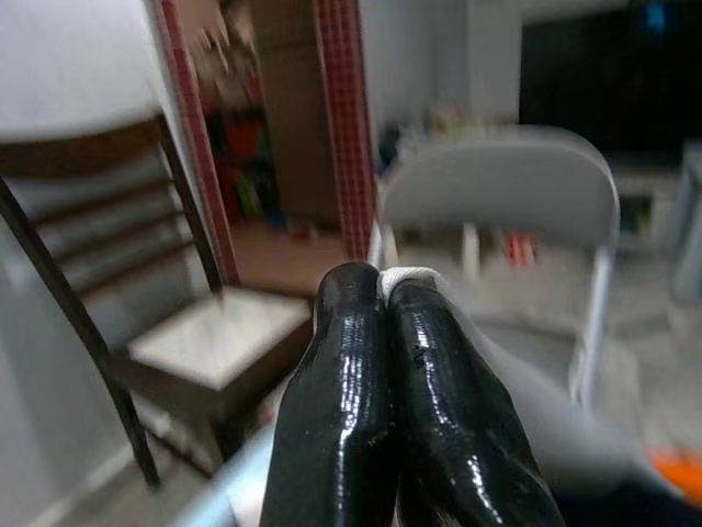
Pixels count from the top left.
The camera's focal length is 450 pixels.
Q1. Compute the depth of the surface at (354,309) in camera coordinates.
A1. 7.7 centimeters

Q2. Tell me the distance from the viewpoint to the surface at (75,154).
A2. 86.8 centimeters

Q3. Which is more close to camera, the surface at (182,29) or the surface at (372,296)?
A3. The surface at (372,296)

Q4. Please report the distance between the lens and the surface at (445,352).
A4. 6.5 centimeters

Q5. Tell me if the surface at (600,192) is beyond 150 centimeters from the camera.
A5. No

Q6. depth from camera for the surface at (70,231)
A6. 92.2 centimeters

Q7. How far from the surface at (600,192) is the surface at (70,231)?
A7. 100.3 centimeters

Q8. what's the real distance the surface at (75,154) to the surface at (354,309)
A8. 99.0 centimeters

